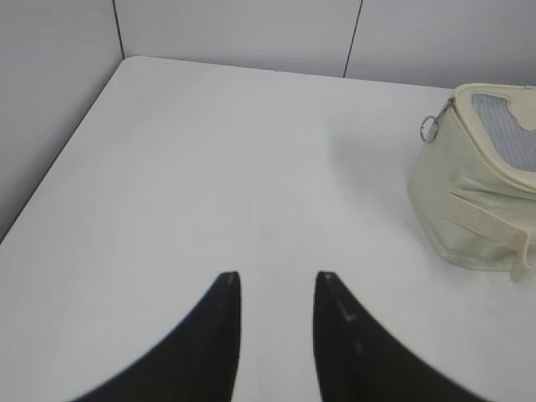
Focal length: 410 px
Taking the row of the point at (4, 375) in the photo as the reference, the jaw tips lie above it.
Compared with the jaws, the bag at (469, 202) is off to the right.
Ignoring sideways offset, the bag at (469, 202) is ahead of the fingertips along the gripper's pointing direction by 254 millimeters.
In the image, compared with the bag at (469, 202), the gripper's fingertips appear lower.
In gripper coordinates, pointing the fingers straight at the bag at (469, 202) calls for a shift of 180 millimeters to the right and 72 millimeters down.
